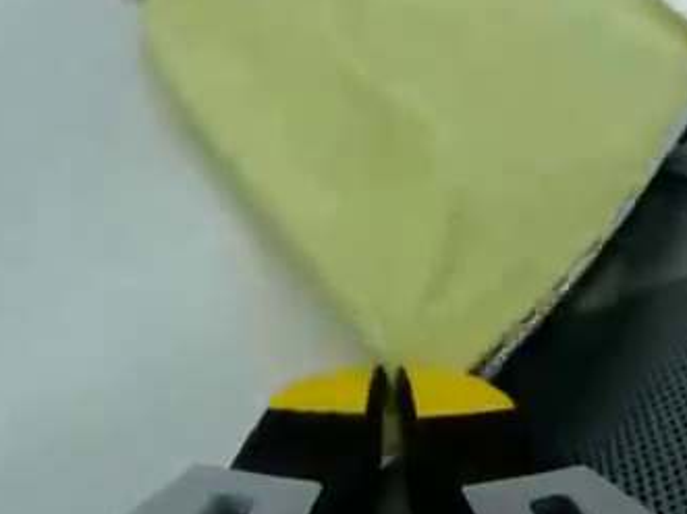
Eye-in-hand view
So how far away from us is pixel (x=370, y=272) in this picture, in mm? 148 millimetres.
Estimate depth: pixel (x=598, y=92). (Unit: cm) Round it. 20 centimetres.
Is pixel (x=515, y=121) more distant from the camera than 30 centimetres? No.
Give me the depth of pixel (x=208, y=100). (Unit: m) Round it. 0.16 metres.
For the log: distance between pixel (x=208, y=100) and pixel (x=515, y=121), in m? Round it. 0.13 metres.
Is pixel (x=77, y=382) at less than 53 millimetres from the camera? No.
